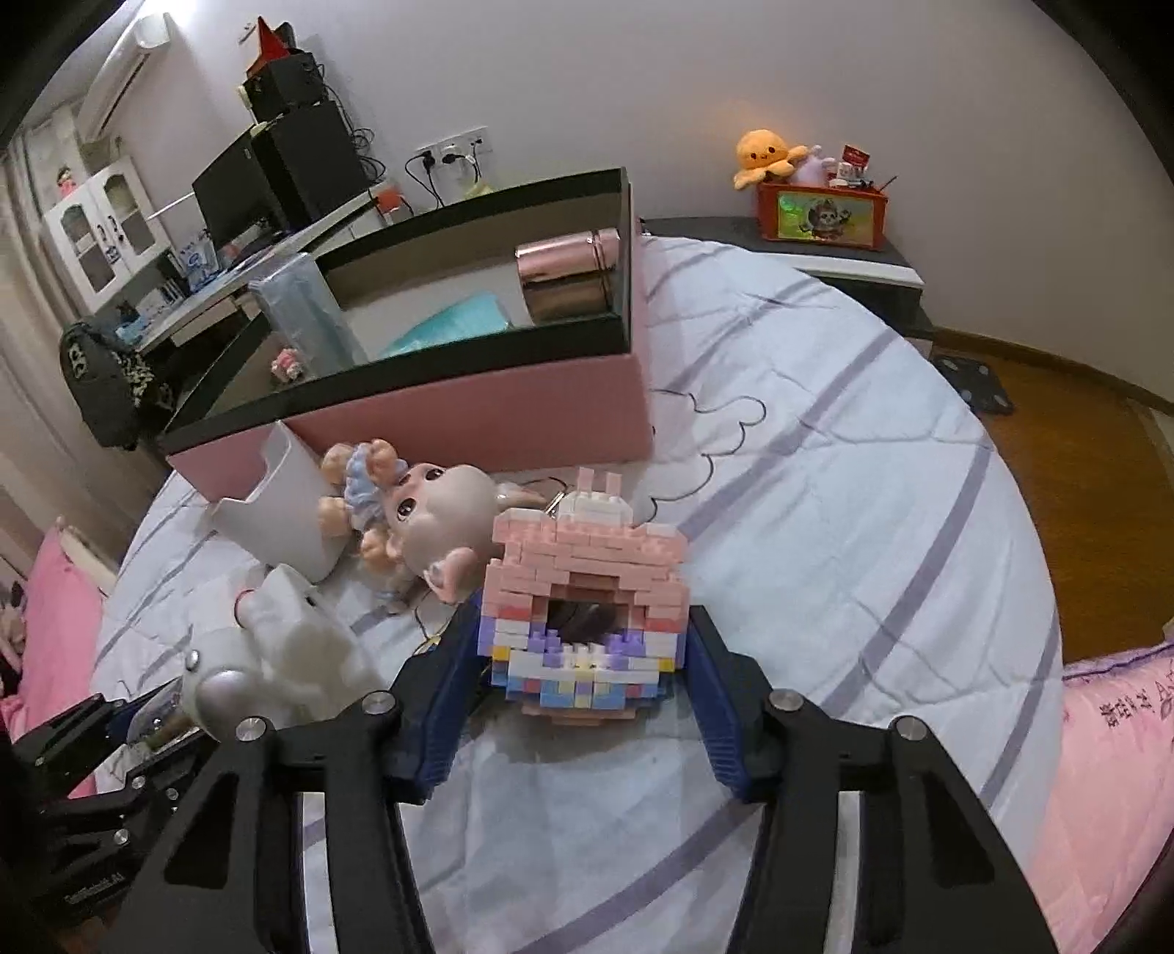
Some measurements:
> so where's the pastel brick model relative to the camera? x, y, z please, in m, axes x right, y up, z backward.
0.003, -0.012, -0.107
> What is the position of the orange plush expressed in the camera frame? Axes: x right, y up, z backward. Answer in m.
0.429, 0.829, -0.759
